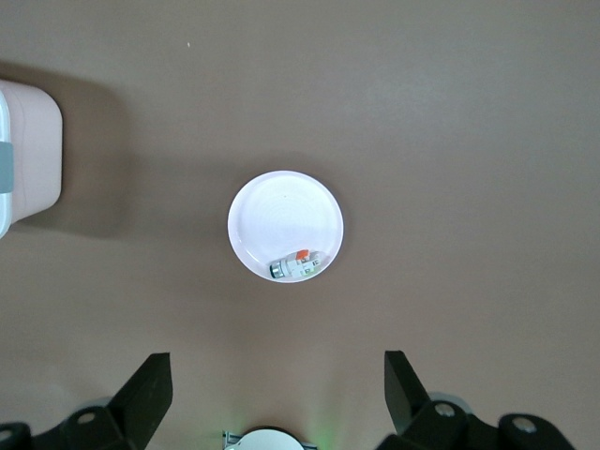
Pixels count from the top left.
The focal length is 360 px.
1. How far do you reckon the pink plate at column 286, row 220 is from the spot at column 101, row 298?
Approx. 14.8 inches.
2. How far do you reckon the spot at column 477, row 144 is from the spot at column 207, row 398?
Approx. 25.7 inches.
3. How far do you reckon the spot at column 268, row 37 is from the spot at column 442, row 323?
Approx. 21.0 inches.
4. How far do you reckon the spot at column 435, row 360 is from the spot at column 521, row 56?
Approx. 19.5 inches.
5. Please report the distance between the lens and the spot at column 435, row 360.
Approx. 24.9 inches.
